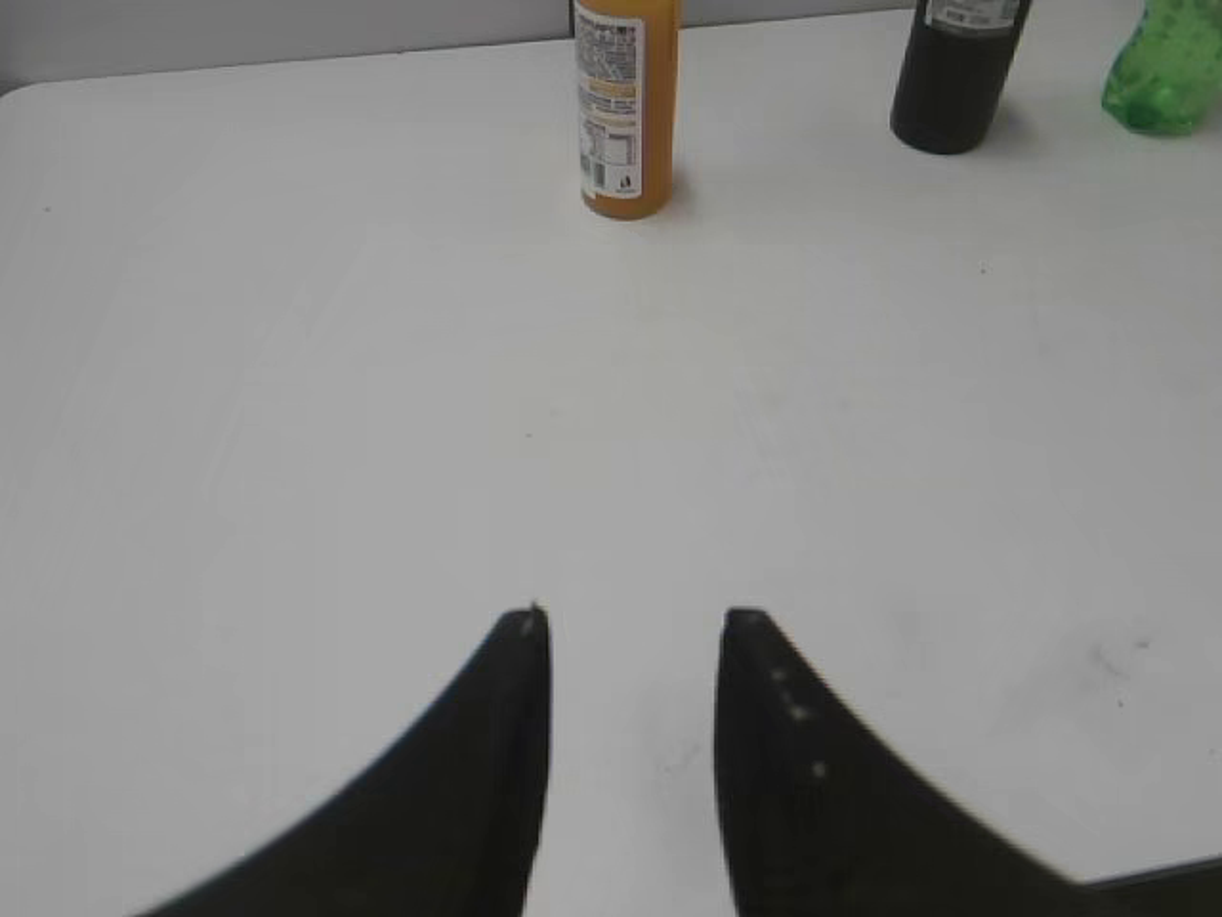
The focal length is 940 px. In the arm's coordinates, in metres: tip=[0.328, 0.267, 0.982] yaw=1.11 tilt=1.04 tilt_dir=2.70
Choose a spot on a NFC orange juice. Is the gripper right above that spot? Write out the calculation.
NFC orange juice: at (625, 106)
Where the gripper would land: below the image
Gap right in the image ≈ -0.002 m
Gap up in the image ≈ 0.371 m
Image right, in the arm's axes = (cos(yaw), sin(yaw)) = (cos(1.11), sin(1.11)) = (0.445, 0.896)
Image up, in the arm's axes = (-sin(yaw), cos(yaw)) = (-0.896, 0.445)
Move = gap right × image right + gap up × image up = -0.002 × (0.445, 0.896) + 0.371 × (-0.896, 0.445) = (-0.333, 0.163) m
Target = tip + move = (0.328, 0.267) + (-0.333, 0.163) = (-0.005, 0.430) m
Length of the move = √((-0.333)² + 0.163²) = 0.371 m
Lined up (within 0.02 m)? 0.371 ≥ 0.02, so no
